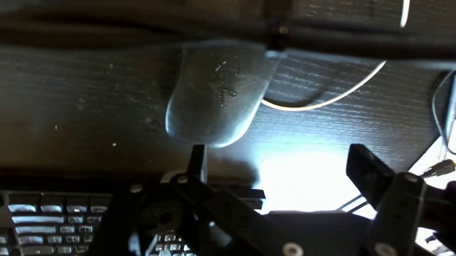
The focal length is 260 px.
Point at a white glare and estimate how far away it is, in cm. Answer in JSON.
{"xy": [306, 177], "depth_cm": 36.7}
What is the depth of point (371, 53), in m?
0.230
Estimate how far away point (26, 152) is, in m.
0.259
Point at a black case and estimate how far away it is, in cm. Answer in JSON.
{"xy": [217, 96], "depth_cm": 21.3}
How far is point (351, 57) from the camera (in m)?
0.233
